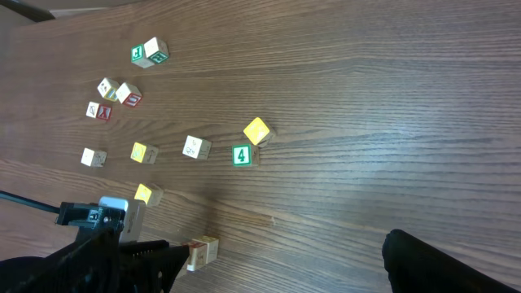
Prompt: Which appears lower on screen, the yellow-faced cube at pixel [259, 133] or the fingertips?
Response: The fingertips.

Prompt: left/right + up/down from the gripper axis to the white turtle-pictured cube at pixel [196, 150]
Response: 9.7 cm to the left, 10.6 cm down.

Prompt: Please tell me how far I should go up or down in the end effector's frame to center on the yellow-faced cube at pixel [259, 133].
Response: 6.7 cm down.

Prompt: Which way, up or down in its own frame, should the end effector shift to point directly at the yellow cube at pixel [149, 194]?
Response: Down.

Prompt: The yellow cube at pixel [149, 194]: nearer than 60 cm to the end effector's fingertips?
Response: Yes.

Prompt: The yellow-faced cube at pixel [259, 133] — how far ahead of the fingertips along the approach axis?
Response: 27.1 cm.

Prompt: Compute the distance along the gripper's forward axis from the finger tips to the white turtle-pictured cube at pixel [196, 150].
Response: 29.7 cm.

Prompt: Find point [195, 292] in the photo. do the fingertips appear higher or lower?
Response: Higher.

